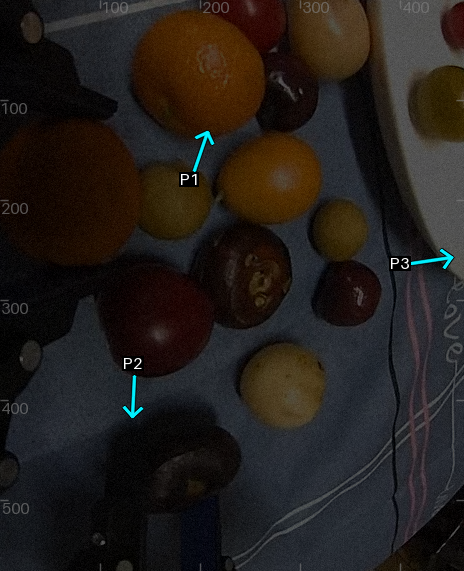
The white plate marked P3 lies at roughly 18.9 cm from the camera.
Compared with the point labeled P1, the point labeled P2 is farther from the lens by 4.2 cm.
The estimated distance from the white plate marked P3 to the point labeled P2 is 16.9 cm.
